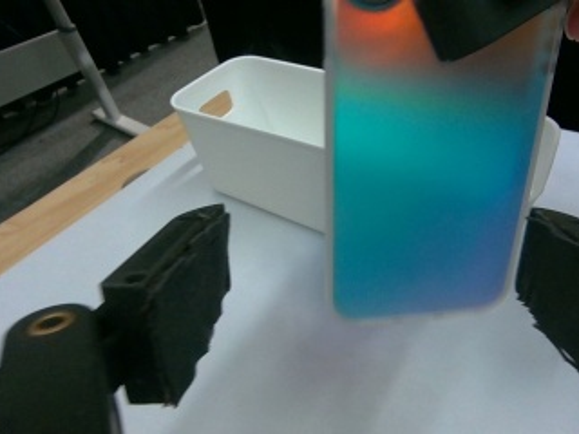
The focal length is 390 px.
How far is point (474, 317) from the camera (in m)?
0.267
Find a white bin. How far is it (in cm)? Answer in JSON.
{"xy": [254, 136], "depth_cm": 27.9}
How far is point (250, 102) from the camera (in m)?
0.380
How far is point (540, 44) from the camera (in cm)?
11.7
